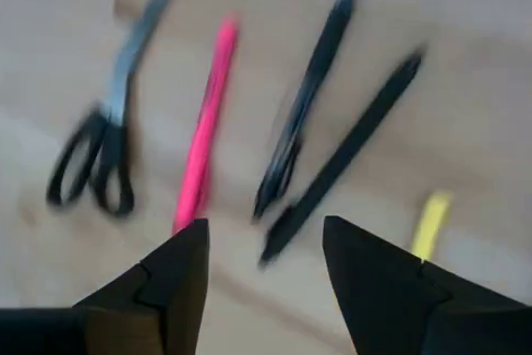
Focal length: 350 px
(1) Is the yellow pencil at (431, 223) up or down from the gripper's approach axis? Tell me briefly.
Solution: It's down.
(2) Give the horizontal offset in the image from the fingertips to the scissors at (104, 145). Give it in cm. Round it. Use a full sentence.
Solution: I need to move sideways to line up with the scissors at (104, 145), and the move is 9 centimetres left.
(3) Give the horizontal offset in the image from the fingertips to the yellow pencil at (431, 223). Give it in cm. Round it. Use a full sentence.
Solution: I need to move sideways to line up with the yellow pencil at (431, 223), and the move is 9 centimetres right.
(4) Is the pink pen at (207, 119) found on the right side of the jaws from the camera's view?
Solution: No.
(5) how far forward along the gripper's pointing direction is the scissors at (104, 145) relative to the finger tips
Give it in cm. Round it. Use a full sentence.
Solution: The forward distance from the fingertips along the tool axis to the scissors at (104, 145) is 13 centimetres.
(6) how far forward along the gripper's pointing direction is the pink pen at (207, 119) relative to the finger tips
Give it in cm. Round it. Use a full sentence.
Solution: Measured along the approach axis, the fingertips are short of the pink pen at (207, 119) by 11 centimetres.
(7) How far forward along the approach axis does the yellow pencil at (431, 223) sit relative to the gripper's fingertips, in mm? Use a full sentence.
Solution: The along-axis distance from the fingertips to the yellow pencil at (431, 223) works out to 57 millimetres.
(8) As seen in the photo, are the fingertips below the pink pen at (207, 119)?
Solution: Yes.
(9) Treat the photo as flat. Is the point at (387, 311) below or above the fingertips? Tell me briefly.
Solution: In the photo, the point at (387, 311) is below the fingertips.
